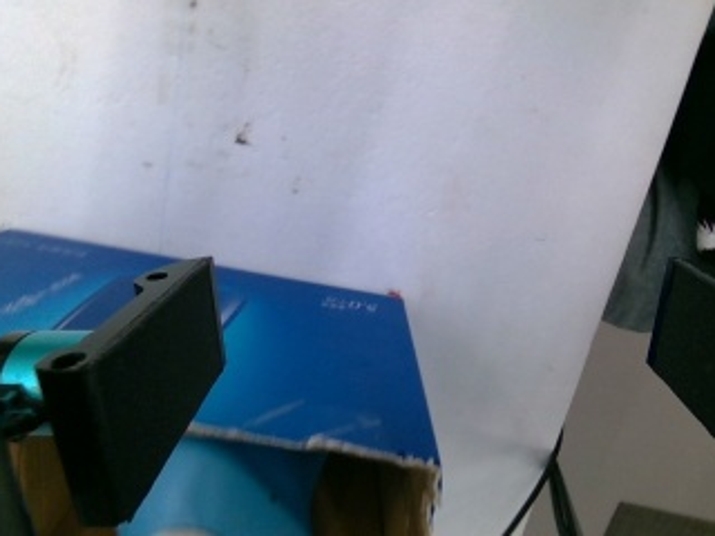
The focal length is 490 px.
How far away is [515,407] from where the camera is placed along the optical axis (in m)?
0.348

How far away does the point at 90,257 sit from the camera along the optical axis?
286 millimetres

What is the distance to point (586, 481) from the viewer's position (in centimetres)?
113.2

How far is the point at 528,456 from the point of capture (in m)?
0.360

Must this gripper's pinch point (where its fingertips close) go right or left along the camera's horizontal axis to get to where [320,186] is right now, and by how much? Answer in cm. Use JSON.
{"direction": "left", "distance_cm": 4.0}

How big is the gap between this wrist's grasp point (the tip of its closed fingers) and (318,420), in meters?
0.085

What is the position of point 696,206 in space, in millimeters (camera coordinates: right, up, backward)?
(284, 52, -384)

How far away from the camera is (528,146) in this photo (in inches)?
11.64

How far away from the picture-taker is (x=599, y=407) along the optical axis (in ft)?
3.521

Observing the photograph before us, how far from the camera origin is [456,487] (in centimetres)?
36.7

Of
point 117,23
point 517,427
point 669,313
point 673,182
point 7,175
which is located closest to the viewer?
point 669,313

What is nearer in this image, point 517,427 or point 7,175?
point 7,175

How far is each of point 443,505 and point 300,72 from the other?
0.327m

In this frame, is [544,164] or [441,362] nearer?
[544,164]

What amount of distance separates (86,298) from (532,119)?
0.263 m

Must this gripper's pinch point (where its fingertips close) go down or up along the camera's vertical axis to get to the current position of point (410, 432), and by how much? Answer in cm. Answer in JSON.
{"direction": "down", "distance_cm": 5.3}

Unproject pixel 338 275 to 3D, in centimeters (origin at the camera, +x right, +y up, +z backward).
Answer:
(-1.2, -0.5, -31.9)

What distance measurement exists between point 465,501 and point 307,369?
0.776 ft

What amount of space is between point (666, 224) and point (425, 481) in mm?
354

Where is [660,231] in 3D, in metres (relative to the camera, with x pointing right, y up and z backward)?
(0.264, 0.032, -0.402)

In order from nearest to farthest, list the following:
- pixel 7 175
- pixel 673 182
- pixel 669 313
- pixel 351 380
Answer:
pixel 669 313 → pixel 351 380 → pixel 7 175 → pixel 673 182

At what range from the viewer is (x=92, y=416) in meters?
0.065

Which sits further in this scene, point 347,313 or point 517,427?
point 517,427

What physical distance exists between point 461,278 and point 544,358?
8.8cm

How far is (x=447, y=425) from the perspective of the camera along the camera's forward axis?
1.152 feet

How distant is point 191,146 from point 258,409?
0.598 feet

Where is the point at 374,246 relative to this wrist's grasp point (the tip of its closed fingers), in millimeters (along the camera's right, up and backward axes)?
(-7, 21, -201)
